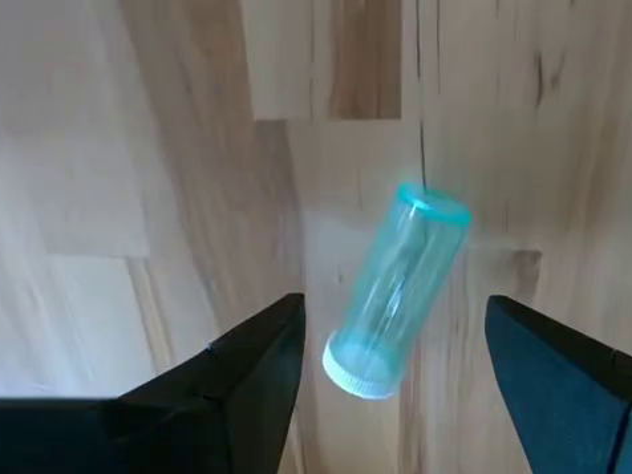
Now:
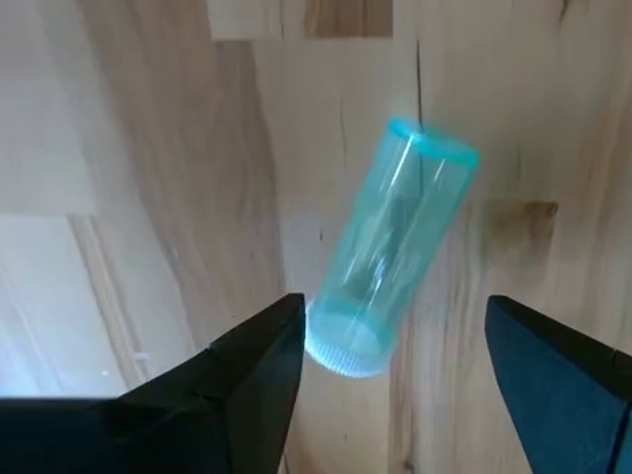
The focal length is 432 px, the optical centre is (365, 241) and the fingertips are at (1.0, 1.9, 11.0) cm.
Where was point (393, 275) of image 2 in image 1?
[401, 312]
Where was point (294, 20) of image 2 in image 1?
[320, 105]
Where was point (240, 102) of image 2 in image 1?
[275, 168]
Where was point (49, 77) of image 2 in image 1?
[116, 144]
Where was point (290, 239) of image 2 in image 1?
[314, 280]
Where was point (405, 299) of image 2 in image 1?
[412, 333]
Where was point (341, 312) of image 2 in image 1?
[358, 344]
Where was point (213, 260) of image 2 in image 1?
[246, 296]
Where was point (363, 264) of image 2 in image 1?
[376, 303]
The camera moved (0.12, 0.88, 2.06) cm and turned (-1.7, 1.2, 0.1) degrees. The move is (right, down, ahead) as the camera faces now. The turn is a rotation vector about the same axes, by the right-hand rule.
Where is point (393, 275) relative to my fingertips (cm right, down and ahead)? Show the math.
Same point in image 1: (401, 312)
Lens distortion: small
With the camera's turn undone = (401, 312) rotated by (1.7, -1.2, -0.1) degrees = (392, 299)
Parallax in y = 299 − 275 = 24 px
Pixels from centre = 299 − 241 = 58 px
Depth = (focal length × move down − pixels from centre × move ahead) ÷ parallax = (432 × 0.88 − 58 × 2.06) ÷ 24 = (380.16 − 119.48) ÷ 24 = 260.68 ÷ 24 = 10.9 cm
Right of the camera = (x − centre x) × depth ÷ focal length = (393 − 365) × 10.9 ÷ 432 = 0.7 cm
Down from the camera = (y − centre y) × depth ÷ focal length = (275 − 241) × 10.9 ÷ 432 = 0.9 cm
From the fingertips = (right, down, depth) − fingertips = (0.7, 0.9, 10.9) − (1.0, 1.9, 11.0) = (-0.3, -1.0, -0.1) cm
Is that point where the fingertips would close? yes
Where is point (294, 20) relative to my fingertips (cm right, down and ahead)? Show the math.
Same point in image 1: (320, 105)
Lens distortion: small
With the camera's turn undone = (320, 105) rotated by (1.7, -1.2, -0.1) degrees = (310, 91)
Parallax in y = 91 − 20 = 71 px
Pixels from centre = 91 − 241 = -150 px
Depth = (focal length × move down − pixels from centre × move ahead) ÷ parallax = (432 × 0.88 − (-150) × 2.06) ÷ 71 = (380.16 − (-309)) ÷ 71 = 689.16 ÷ 71 = 9.7 cm
Right of the camera = (x − centre x) × depth ÷ focal length = (294 − 365) × 9.7 ÷ 432 = -1.6 cm
Down from the camera = (y − centre y) × depth ÷ focal length = (20 − 241) × 9.7 ÷ 432 = -5.0 cm
From the fingertips = (right, down, depth) − fingertips = (-1.6, -5.0, 9.7) − (1.0, 1.9, 11.0) = (-2.6, -6.9, -1.3) cm
Is that point where the fingertips would close? no
